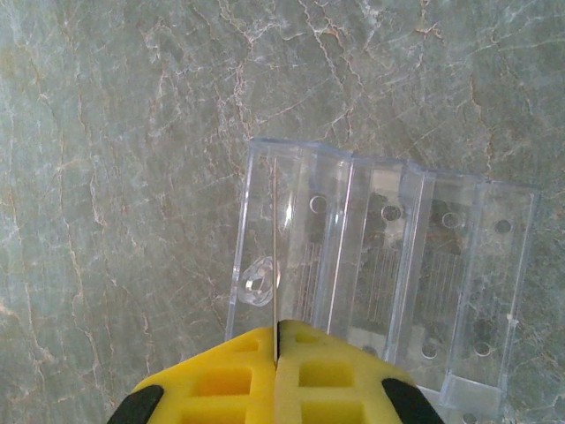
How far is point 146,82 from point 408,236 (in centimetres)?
21.1

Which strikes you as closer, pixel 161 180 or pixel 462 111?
pixel 462 111

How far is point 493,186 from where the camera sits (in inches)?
6.66

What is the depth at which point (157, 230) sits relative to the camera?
25.3 centimetres

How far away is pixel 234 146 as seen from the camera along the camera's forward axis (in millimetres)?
227

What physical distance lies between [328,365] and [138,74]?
10.20 inches

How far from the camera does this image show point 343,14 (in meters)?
0.20

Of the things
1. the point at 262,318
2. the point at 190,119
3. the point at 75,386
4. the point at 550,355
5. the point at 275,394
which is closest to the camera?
the point at 275,394

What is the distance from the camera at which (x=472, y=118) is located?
173 mm

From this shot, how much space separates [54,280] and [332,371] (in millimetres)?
310

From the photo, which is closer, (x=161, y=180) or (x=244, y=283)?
(x=244, y=283)

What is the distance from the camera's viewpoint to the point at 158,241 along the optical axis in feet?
0.83

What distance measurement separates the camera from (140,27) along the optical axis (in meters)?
0.26

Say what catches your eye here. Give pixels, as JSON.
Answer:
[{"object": "clear acrylic rack", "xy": [388, 275]}, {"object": "thin pale credit card", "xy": [274, 248]}]

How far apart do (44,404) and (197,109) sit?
0.966 ft

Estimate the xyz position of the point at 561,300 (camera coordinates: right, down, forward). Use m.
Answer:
(0.131, 0.041, 0.159)

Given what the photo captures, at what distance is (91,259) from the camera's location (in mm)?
282

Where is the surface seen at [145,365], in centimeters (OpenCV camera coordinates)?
(-10.0, 11.5, 26.0)
